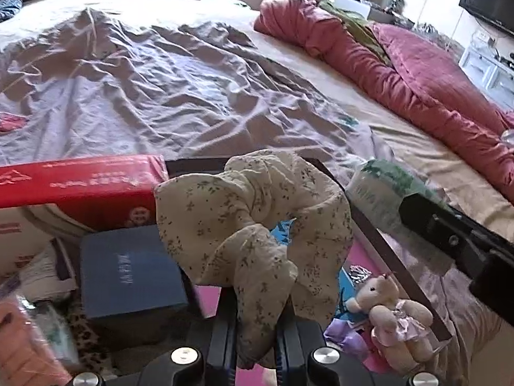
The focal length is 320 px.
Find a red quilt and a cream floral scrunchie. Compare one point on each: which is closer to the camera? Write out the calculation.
Red quilt: pixel (418, 78), depth ≈ 84.6 cm
Cream floral scrunchie: pixel (254, 225), depth ≈ 10.5 cm
Comparison: 10.5 < 84.6
Answer: cream floral scrunchie
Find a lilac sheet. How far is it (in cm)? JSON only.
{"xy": [129, 84], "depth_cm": 53.7}
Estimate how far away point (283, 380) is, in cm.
7.3
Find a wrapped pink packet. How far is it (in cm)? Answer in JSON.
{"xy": [18, 347], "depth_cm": 15.1}
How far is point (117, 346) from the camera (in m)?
0.22
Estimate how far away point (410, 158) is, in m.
0.63
